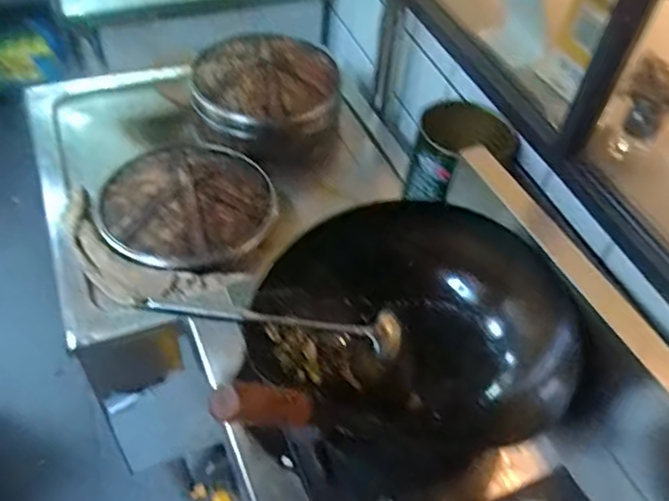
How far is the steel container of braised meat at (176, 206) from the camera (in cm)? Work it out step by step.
Edge pixels: (97, 206), (277, 206)
Physical size ≈ 29.0 cm
Size in the image = 277 − 97 = 180 px
Focal length ≈ 610 px
Depth = focal length × physical size / size in the image = 610 × 29.0 / 180 = 98.3 cm
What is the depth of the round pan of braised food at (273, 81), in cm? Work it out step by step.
Edge pixels: (190, 87), (339, 87)
Physical size ≈ 27.4 cm
Size in the image = 339 − 190 = 149 px
Depth = focal length × physical size / size in the image = 610 × 27.4 / 149 = 112.2 cm
